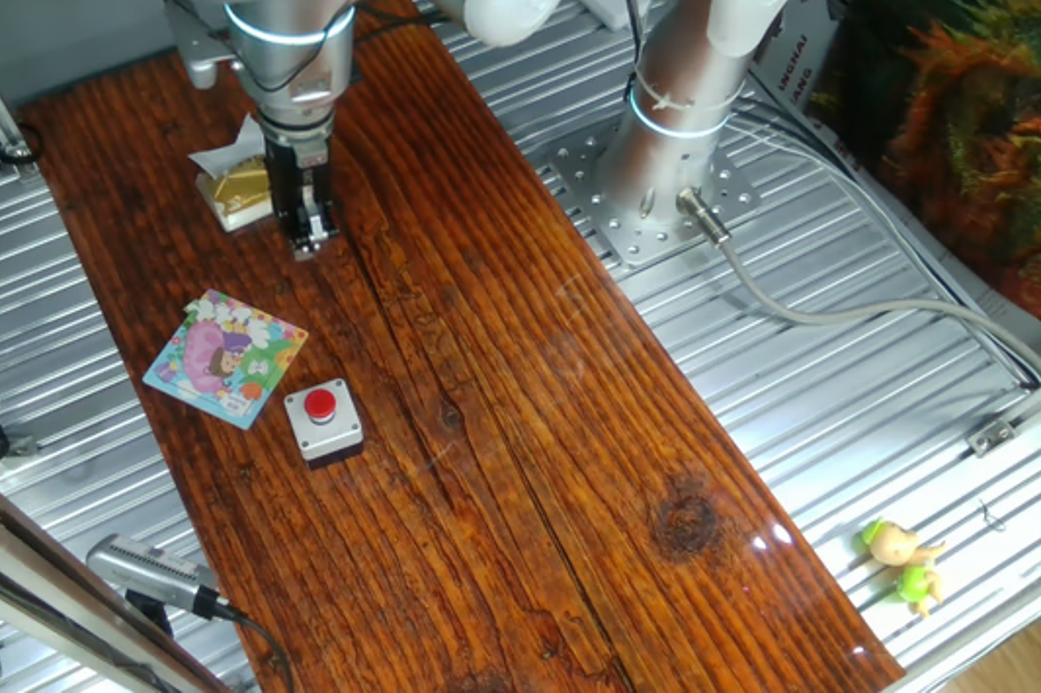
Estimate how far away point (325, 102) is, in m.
0.752
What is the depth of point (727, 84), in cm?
101.9
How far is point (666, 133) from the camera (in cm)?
108.6
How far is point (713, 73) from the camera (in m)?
0.994
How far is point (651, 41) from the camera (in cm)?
102.6
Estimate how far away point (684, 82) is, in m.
1.013
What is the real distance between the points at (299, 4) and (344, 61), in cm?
8.3
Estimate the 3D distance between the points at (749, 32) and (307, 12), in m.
0.511
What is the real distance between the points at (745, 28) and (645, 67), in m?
0.137
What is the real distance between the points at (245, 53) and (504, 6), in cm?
21.3
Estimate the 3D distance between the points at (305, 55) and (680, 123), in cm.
52.9
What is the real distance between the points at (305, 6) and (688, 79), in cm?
50.8
